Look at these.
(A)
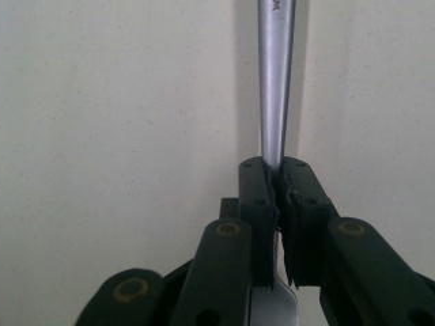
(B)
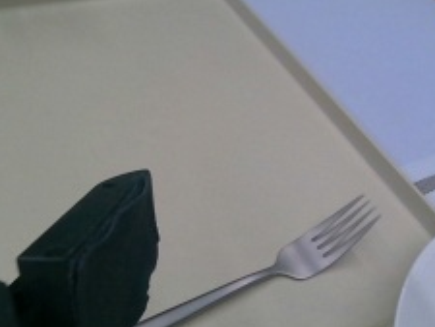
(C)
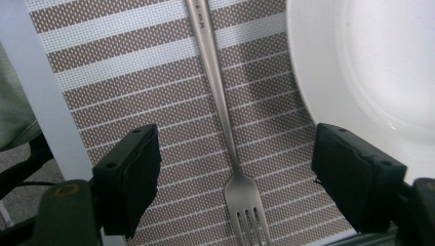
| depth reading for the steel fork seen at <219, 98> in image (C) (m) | 0.138 |
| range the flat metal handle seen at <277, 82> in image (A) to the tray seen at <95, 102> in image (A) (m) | 0.082 |
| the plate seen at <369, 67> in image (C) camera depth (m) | 0.143 |
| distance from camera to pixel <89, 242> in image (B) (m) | 0.068 |
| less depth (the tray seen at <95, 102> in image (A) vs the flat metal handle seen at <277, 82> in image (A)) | flat metal handle |
